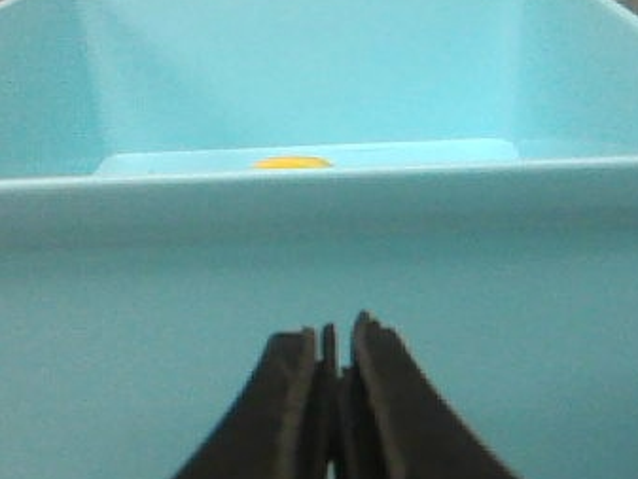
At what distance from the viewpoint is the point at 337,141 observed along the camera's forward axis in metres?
0.494

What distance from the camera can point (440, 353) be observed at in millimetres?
195

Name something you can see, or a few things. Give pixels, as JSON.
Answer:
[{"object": "yellow beetle", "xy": [292, 163]}]

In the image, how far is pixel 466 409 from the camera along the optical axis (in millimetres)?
203

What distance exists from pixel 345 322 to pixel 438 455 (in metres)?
0.105

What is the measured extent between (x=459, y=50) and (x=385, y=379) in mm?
389

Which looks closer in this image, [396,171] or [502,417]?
[396,171]

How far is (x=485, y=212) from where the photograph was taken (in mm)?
179

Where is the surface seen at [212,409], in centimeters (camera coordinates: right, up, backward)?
(-2.3, -3.7, -20.4)

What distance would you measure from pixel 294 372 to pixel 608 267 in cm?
9.7

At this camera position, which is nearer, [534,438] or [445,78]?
[534,438]

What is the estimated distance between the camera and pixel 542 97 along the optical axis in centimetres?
41.3

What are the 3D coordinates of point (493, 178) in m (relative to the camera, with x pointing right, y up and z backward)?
(0.033, 0.011, -0.175)

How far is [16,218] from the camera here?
18.2cm

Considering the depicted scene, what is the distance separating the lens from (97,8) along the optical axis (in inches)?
18.53

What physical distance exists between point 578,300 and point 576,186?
0.026 m

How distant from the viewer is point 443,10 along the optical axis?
465mm

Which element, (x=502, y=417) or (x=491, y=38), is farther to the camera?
(x=491, y=38)
